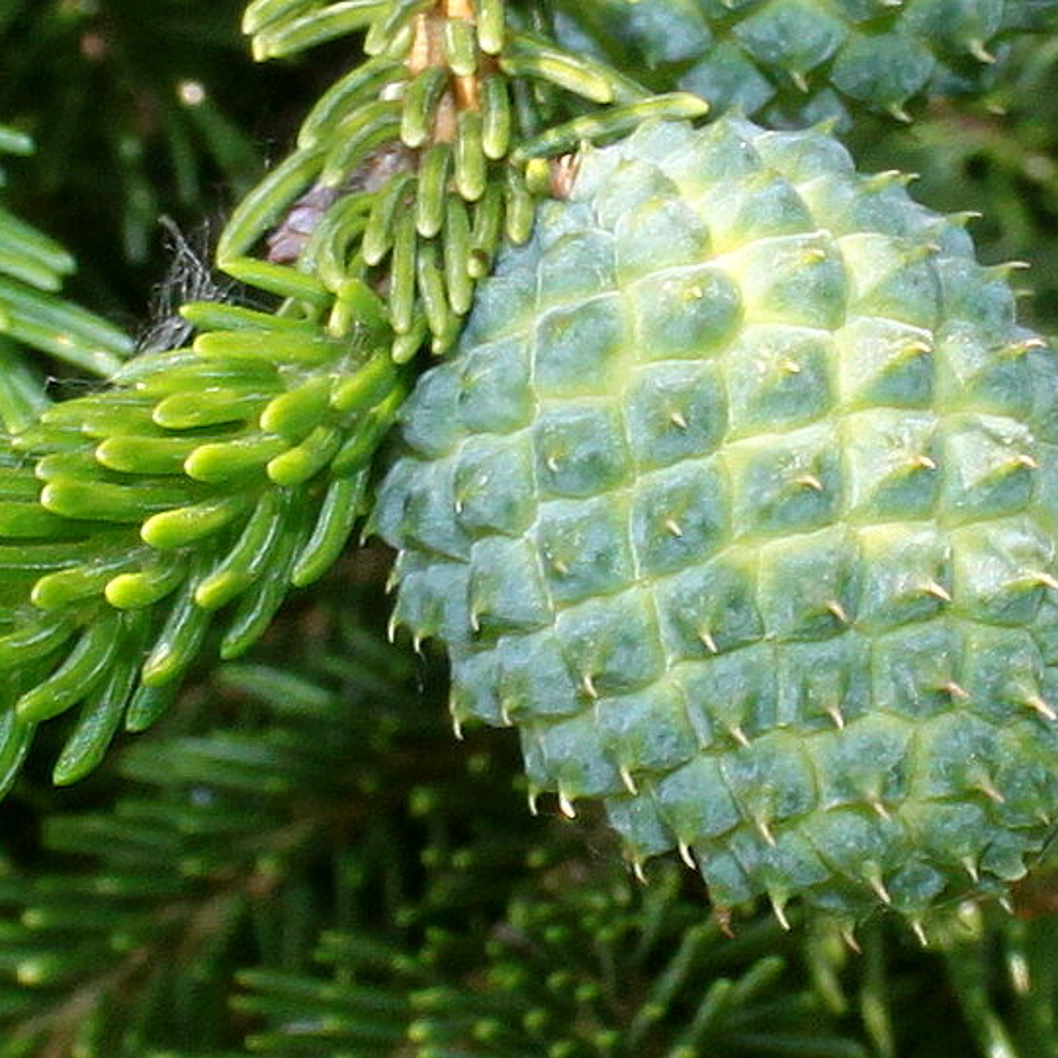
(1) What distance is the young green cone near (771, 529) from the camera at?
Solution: Roughly 19.0 cm from the viewpoint.
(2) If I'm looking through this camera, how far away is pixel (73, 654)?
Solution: That's 19.1 cm.
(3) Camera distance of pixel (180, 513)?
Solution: Around 18.5 cm.
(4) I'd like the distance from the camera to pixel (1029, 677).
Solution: Somewhere near 19.5 cm.
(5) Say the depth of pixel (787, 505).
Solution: The depth is 19.0 cm.
